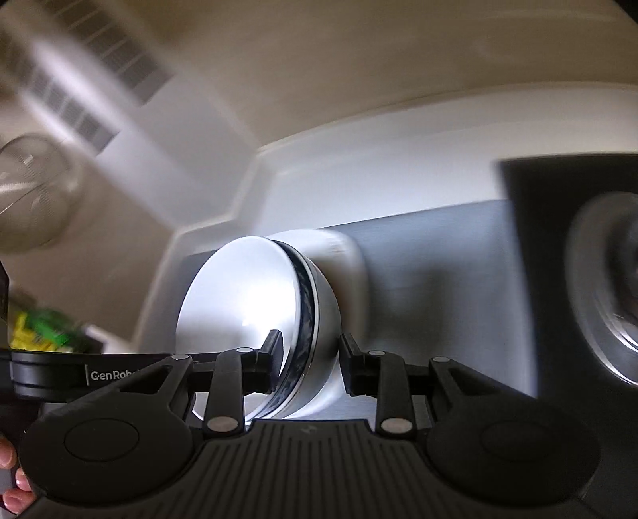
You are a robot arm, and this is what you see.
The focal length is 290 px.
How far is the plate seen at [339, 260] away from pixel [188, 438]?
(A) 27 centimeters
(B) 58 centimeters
A

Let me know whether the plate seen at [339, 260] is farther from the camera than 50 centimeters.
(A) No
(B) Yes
A

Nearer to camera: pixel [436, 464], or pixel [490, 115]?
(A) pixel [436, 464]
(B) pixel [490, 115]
A

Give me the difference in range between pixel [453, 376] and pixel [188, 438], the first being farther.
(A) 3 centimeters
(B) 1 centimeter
A

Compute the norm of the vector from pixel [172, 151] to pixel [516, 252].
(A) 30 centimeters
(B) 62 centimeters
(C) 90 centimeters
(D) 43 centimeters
D

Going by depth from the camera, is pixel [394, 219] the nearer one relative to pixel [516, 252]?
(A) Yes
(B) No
B

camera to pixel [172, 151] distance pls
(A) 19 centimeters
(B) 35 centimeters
B

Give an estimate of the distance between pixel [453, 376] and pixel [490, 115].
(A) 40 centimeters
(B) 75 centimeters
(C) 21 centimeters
A

